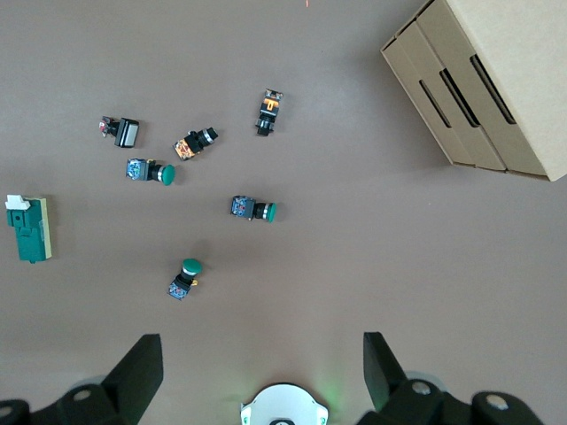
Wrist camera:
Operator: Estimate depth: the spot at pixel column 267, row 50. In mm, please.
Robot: I'd say 588 mm.
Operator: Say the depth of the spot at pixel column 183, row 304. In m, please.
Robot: Somewhere near 0.697 m.
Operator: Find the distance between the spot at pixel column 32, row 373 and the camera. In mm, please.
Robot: It's 742 mm away.
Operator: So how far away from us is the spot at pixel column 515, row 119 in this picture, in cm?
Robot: It's about 36.7 cm away.
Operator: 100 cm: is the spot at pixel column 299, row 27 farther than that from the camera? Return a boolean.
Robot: false
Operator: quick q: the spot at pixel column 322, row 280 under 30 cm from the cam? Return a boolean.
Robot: false
